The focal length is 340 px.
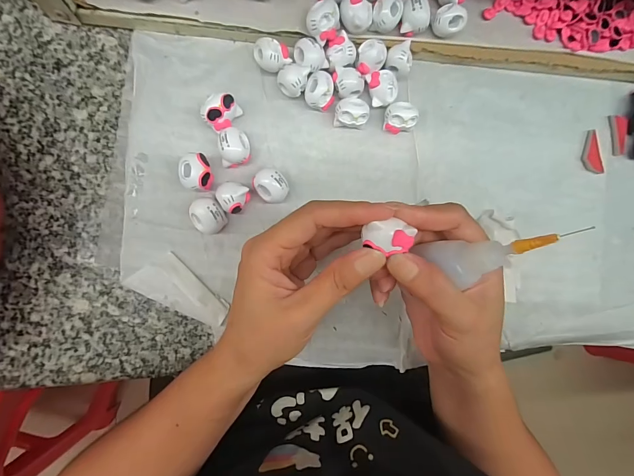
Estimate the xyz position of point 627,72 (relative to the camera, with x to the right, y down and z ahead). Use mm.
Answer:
(272, -145, 294)

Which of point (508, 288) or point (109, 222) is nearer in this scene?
point (109, 222)

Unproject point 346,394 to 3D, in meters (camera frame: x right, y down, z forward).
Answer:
(0.024, 0.125, 0.270)

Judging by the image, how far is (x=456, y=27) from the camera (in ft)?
0.816

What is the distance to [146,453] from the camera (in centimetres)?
21.4

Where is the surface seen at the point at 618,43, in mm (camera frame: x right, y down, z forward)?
(252, -163, 281)

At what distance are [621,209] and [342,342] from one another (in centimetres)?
28.3

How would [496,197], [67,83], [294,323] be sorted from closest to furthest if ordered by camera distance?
[294,323] → [67,83] → [496,197]

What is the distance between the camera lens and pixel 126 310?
0.234m

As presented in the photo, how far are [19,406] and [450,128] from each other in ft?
2.287

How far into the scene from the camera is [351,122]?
248 millimetres

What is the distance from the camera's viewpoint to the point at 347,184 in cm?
26.1

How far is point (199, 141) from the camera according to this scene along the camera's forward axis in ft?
0.797

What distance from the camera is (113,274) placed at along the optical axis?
0.763 ft

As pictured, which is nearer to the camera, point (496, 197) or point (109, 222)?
point (109, 222)

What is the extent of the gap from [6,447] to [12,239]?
503 mm

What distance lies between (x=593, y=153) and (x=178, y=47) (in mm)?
353

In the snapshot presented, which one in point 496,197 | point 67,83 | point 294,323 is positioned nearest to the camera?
point 294,323

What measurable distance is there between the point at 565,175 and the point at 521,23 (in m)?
0.132

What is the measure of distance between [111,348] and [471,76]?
34.7cm

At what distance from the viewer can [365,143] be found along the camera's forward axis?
0.264 m

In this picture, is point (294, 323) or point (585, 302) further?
point (585, 302)

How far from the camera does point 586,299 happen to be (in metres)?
0.299
